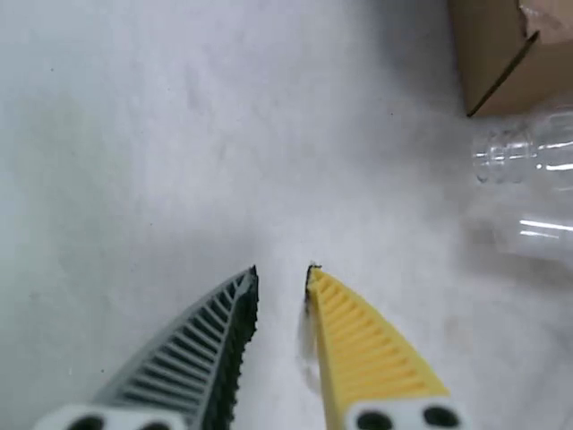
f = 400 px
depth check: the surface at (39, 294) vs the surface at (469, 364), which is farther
The surface at (39, 294).
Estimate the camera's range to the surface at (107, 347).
About 162 millimeters.
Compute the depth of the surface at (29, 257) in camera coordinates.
About 172 millimeters.
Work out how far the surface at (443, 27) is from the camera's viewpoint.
About 169 millimeters.
